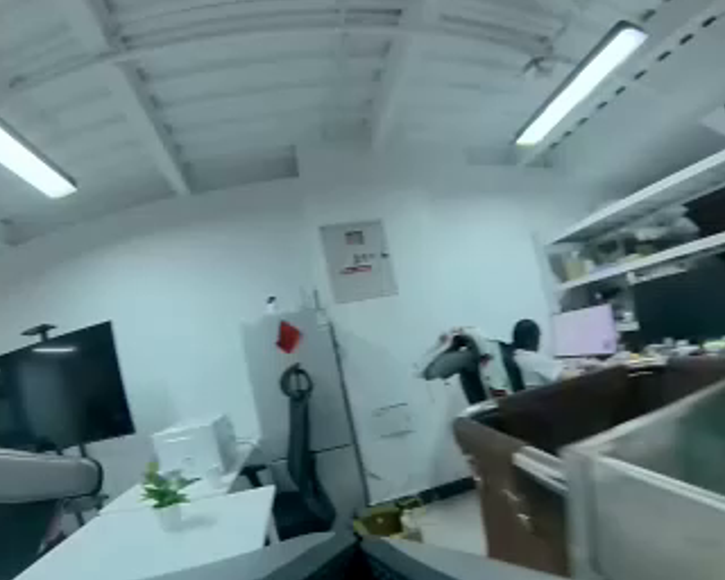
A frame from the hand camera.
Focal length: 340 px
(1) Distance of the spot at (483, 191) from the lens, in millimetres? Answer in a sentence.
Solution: From where the picture was taken, the spot at (483, 191) is about 2868 millimetres away.
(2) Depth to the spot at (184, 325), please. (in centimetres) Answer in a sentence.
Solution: Looking through the camera, the spot at (184, 325) is about 237.9 centimetres away.
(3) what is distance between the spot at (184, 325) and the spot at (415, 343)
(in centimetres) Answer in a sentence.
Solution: The spot at (415, 343) lies at a distance from the spot at (184, 325) of about 169.4 centimetres.
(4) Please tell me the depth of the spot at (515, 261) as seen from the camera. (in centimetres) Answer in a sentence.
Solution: From the viewpoint of this photo, the spot at (515, 261) is 275.5 centimetres away.
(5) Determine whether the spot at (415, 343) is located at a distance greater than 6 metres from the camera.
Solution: Nope.
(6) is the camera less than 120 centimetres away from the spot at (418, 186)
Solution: Nope.
